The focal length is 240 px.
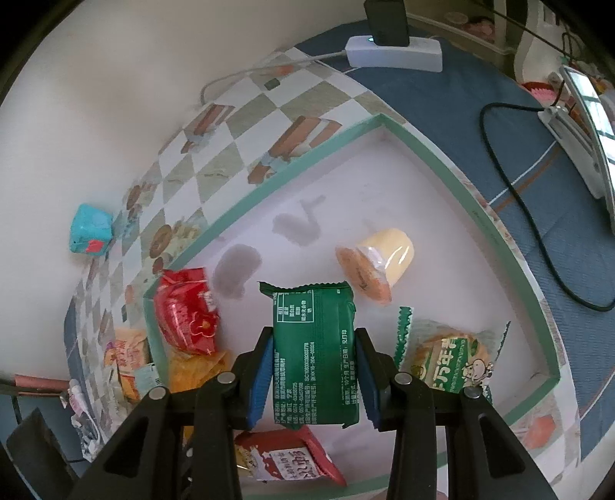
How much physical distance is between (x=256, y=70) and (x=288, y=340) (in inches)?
15.09

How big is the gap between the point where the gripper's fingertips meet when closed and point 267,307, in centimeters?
6.4

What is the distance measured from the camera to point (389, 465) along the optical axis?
0.405ft

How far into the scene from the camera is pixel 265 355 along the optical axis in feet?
0.300

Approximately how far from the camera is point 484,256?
0.427ft

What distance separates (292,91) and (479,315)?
11.89 inches

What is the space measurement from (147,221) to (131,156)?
158mm

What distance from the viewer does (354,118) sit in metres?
0.189

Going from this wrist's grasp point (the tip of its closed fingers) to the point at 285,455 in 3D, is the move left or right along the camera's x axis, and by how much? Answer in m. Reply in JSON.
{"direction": "left", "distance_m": 0.019}

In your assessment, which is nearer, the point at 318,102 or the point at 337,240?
the point at 337,240

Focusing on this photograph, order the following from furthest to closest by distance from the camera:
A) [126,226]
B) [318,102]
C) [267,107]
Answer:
[126,226] > [267,107] > [318,102]

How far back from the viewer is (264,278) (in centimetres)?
18.8

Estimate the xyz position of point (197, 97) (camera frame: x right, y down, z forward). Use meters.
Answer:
(-0.192, -0.291, 0.284)

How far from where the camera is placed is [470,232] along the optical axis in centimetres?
13.5

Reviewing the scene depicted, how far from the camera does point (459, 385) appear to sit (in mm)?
105

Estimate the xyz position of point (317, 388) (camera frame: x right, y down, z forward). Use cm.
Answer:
(0.2, 5.2, 9.6)

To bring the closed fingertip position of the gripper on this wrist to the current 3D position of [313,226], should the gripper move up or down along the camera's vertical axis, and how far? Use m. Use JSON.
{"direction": "up", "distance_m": 0.071}

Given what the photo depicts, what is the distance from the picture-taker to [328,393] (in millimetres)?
94

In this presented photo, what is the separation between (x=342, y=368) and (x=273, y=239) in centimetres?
12.5

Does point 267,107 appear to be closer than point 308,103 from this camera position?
No

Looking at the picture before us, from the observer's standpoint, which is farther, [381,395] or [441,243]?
[441,243]

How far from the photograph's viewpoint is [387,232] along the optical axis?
13.4 centimetres

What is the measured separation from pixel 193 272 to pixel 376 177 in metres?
0.163

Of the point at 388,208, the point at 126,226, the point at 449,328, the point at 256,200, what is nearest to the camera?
the point at 449,328

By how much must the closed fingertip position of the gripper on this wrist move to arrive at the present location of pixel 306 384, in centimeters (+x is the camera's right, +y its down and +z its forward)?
(-0.3, 1.4, -3.2)

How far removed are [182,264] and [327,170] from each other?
15.8cm

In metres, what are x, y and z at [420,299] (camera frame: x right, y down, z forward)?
(0.071, 0.018, 0.143)
